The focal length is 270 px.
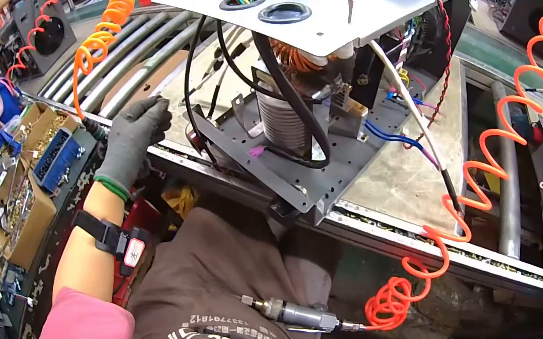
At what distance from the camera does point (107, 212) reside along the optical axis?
0.931 feet

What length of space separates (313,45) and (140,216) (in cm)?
77.1

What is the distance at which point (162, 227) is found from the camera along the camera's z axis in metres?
0.86

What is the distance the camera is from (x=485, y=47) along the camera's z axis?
662mm

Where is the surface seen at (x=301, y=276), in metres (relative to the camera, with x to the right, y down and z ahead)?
(0.054, 0.207, 0.496)

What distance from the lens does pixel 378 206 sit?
40.7 centimetres

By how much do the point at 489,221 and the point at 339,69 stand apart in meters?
0.98

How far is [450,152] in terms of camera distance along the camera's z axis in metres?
0.45

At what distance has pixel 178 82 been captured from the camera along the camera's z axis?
0.64 metres

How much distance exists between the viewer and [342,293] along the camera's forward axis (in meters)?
1.06

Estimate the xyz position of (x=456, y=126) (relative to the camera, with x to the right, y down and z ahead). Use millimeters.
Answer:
(396, -106, 488)

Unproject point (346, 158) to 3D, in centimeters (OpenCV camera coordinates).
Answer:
(12.7, -1.9, 45.1)

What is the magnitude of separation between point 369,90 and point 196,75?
45.4cm

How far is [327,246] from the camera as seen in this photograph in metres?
0.55

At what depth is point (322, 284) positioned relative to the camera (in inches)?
19.36
